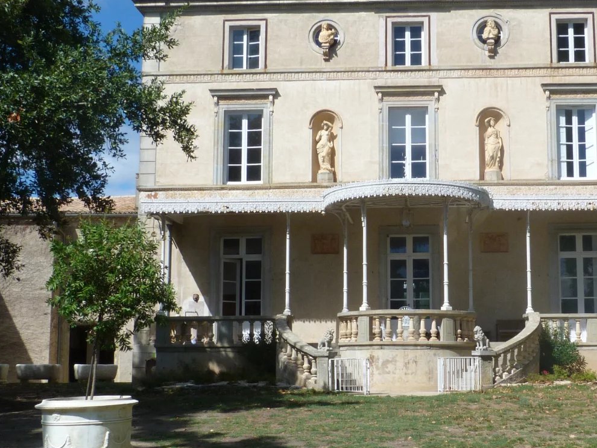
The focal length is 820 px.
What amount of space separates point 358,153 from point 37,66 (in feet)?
30.2

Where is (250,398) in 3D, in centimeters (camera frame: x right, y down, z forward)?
(-83, 308, 1455)

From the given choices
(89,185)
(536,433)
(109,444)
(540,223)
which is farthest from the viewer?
(540,223)

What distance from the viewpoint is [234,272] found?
67.3 ft

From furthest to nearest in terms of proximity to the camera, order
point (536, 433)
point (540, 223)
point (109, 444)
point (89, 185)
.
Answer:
point (540, 223) > point (89, 185) > point (536, 433) > point (109, 444)

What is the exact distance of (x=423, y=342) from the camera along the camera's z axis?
50.9 ft

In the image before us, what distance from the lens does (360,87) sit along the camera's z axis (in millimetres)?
20571

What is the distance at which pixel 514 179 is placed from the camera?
1954 centimetres

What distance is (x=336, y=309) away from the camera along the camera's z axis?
1978 centimetres

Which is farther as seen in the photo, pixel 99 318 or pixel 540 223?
pixel 540 223

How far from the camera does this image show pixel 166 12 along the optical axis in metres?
21.6

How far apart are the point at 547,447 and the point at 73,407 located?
5522 millimetres

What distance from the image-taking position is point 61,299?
1037 cm

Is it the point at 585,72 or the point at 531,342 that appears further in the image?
the point at 585,72

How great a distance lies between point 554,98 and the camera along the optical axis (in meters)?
19.8

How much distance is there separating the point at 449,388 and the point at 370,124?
7777 mm

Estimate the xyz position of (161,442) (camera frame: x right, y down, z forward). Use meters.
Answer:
(-1.63, 2.64, 10.05)

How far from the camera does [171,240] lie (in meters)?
20.3

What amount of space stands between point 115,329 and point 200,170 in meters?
10.6

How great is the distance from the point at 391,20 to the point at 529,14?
349 cm

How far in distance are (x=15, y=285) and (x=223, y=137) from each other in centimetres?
798

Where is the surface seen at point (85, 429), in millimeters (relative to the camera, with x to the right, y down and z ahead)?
(-1491, 1455, 5963)
